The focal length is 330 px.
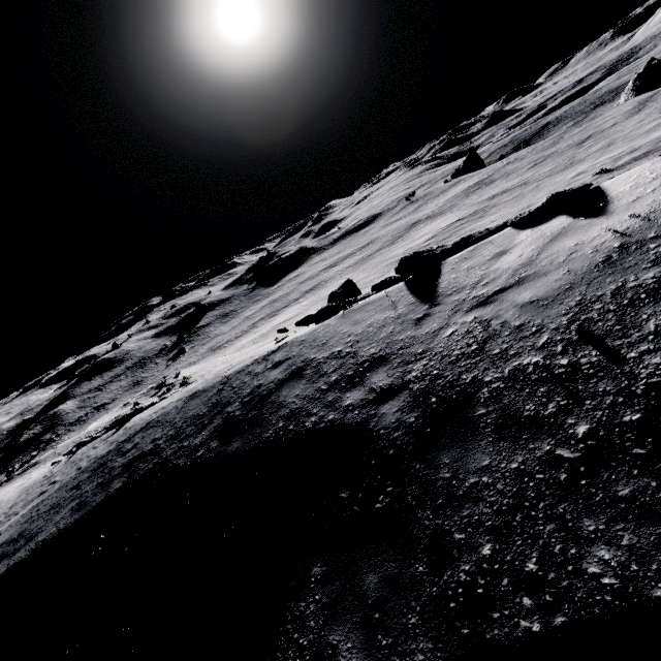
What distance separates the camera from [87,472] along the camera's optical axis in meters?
11.4

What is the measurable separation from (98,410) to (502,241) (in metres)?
92.1

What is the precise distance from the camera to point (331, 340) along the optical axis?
8.00 metres

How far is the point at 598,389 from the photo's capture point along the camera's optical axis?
10.3 feet

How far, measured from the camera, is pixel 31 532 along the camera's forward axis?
33.4ft

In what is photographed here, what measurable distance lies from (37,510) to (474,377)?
15.2 metres

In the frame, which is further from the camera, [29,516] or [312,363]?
[29,516]

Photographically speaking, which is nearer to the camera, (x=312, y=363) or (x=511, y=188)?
(x=312, y=363)

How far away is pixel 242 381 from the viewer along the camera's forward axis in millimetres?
9039

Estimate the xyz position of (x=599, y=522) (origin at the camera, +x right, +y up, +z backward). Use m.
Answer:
(2.00, -1.42, -2.46)

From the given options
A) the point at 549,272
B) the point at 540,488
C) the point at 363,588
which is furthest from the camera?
the point at 549,272

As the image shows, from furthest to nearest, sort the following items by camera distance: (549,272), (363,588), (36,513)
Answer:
(36,513), (549,272), (363,588)

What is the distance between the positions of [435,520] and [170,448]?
7305 mm

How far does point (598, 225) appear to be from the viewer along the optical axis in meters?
5.09

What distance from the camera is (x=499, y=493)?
10.0 ft

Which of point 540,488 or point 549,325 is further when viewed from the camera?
point 549,325

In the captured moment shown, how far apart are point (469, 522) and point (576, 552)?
32.8 inches

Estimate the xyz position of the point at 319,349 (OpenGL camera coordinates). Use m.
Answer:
(-0.26, -0.46, -7.91)

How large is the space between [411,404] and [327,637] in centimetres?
267

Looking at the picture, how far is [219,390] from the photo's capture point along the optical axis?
9.52 metres

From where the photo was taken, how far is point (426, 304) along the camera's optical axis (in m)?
6.89

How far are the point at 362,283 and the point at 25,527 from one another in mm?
40773

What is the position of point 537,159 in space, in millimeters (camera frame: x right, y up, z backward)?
(41275, 34070, -65875)
